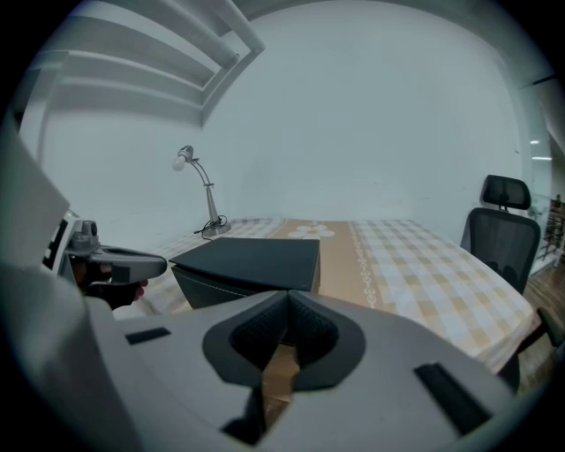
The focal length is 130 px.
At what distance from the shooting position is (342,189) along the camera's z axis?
0.588 metres

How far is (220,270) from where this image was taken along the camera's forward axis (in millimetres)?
135

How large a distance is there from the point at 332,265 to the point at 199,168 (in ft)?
3.082

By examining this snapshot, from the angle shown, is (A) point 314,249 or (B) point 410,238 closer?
(A) point 314,249

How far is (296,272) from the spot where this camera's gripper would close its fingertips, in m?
0.026

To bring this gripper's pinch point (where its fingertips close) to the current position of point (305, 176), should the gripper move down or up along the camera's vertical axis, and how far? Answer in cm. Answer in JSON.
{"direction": "up", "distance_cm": 29.3}

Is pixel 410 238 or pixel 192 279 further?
pixel 410 238

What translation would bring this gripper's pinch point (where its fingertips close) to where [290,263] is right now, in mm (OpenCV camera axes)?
(10, -12, 32)

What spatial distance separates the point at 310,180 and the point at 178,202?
757 mm

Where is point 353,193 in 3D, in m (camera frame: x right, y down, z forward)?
(0.311, -0.147, 0.579)

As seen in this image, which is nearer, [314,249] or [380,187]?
[314,249]

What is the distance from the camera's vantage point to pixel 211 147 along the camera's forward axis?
743 mm

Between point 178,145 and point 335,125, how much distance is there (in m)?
0.894

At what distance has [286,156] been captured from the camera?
62.4cm

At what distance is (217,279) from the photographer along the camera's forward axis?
13.4 centimetres

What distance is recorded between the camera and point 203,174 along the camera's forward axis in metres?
0.771

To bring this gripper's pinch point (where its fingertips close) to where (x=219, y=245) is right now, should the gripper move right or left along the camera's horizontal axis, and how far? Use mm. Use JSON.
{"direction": "left", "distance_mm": 105}

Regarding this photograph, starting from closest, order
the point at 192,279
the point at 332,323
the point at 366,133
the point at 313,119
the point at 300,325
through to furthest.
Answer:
the point at 332,323, the point at 300,325, the point at 192,279, the point at 366,133, the point at 313,119

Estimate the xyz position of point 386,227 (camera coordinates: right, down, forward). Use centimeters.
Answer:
(40.6, 1.0, 47.3)

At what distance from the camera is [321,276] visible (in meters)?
0.261

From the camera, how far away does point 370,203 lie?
1.856 feet

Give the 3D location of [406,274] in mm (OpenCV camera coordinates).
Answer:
(247, 104, 211)

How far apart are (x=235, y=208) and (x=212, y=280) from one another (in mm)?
739

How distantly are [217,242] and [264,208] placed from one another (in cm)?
54.2

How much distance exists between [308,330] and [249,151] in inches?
31.66

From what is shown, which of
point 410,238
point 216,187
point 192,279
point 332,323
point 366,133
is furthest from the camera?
point 216,187

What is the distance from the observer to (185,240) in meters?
0.561
